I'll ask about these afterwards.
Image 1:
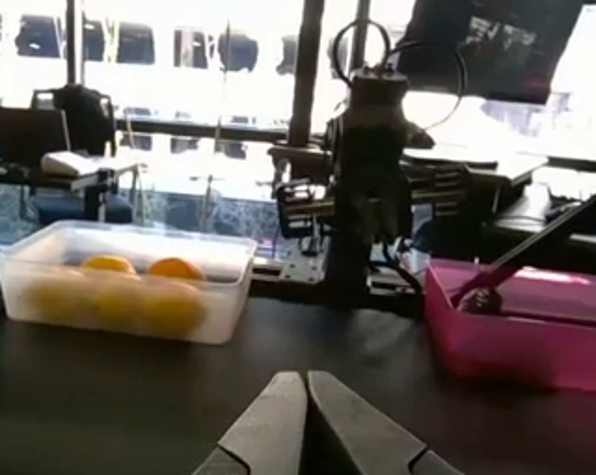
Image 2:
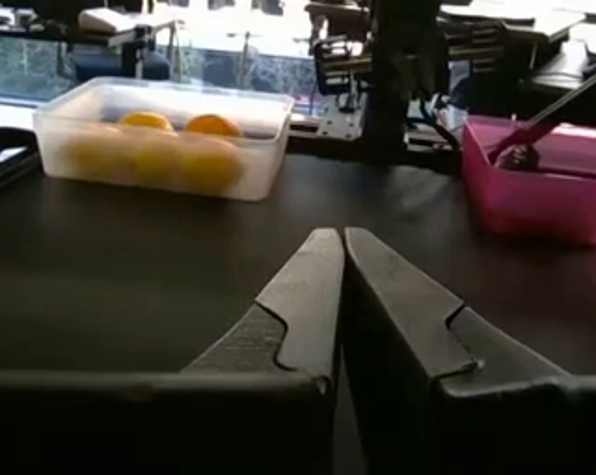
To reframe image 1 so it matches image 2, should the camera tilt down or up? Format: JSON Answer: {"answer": "down"}
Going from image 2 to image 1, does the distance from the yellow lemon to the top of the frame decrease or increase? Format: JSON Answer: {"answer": "increase"}
